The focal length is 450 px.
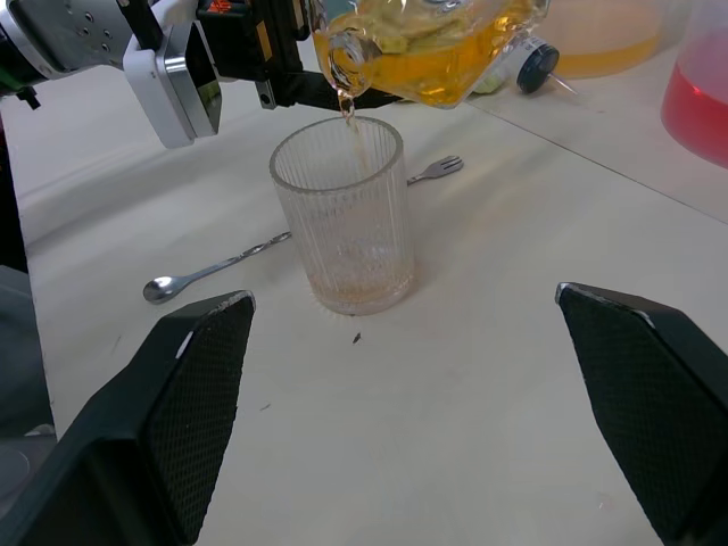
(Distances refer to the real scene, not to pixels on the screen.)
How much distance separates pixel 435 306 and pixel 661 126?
0.251m

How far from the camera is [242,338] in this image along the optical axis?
9.8 centimetres

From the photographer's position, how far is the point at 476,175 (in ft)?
1.128

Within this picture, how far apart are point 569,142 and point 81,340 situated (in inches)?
14.98

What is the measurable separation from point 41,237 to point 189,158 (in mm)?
140

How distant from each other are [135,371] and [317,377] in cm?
18.3

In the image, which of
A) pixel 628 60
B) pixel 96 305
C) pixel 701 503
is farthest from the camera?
pixel 628 60

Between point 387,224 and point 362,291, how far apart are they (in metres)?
0.046

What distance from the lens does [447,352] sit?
0.796ft

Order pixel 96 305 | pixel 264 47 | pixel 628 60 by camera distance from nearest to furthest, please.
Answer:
pixel 264 47 → pixel 96 305 → pixel 628 60

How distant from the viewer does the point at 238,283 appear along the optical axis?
30.0cm

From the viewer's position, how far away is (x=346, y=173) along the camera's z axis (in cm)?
26.2

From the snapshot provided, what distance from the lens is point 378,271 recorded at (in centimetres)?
25.0

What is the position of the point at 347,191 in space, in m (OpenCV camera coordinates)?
(-0.008, -0.036, 0.206)

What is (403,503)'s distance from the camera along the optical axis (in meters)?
0.193

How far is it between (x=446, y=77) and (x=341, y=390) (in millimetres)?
167

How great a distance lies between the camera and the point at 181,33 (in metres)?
0.210

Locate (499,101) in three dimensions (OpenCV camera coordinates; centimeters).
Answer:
(12.6, -15.7, 41.1)

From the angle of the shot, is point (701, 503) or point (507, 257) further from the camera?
point (507, 257)

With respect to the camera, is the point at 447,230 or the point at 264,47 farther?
the point at 447,230

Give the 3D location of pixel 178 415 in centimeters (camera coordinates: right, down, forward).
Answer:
(-2.7, 2.1, 6.5)

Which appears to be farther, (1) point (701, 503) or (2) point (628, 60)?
(2) point (628, 60)

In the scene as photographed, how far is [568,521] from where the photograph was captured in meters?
0.179
